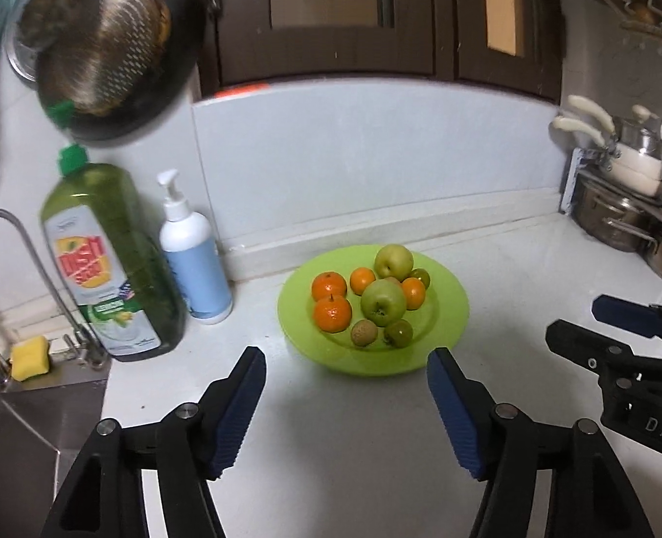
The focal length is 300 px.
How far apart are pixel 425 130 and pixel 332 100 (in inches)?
5.79

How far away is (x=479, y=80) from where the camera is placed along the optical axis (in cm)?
42.5

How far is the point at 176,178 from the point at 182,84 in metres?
0.119

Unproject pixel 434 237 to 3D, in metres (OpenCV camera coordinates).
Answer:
(0.174, -0.053, 0.483)

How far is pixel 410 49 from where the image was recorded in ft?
1.226

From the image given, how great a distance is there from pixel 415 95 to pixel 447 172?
0.464 ft

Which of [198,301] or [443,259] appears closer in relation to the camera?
[198,301]

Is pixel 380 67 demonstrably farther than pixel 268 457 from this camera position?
Yes

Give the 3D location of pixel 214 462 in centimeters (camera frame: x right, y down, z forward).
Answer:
(-3.1, 5.0, 6.2)

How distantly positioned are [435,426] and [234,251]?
1.077ft

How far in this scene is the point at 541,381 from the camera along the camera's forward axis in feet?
0.785

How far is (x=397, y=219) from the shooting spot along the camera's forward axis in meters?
0.447

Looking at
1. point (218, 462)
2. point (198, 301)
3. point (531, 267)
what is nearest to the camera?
point (218, 462)

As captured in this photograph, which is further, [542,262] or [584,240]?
[584,240]

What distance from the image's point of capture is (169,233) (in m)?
0.279

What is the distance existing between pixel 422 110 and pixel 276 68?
216 millimetres

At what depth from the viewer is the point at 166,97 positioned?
0.259 m

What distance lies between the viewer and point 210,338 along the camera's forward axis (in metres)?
0.331

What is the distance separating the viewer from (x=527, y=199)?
0.512 m

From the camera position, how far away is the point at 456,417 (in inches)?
3.06

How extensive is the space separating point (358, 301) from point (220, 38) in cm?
40.1

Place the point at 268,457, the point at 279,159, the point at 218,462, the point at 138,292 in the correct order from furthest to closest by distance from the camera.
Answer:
the point at 279,159, the point at 138,292, the point at 268,457, the point at 218,462

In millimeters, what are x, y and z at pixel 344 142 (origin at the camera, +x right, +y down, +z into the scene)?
(17, -167, 372)
